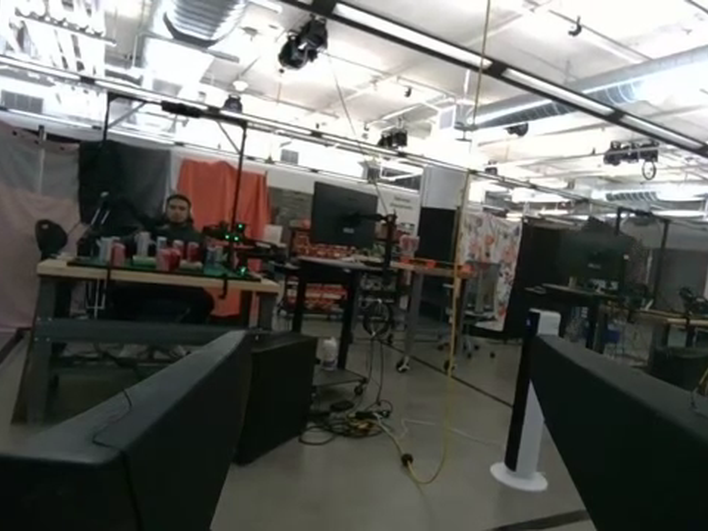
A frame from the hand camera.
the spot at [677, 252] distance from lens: 493 cm
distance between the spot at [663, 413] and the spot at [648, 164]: 589 cm
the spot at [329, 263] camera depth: 301 cm
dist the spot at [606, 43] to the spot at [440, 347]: 288 cm
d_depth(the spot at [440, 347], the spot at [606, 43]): 98 cm
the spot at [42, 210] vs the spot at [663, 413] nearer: The spot at [663, 413]
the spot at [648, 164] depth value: 500 cm
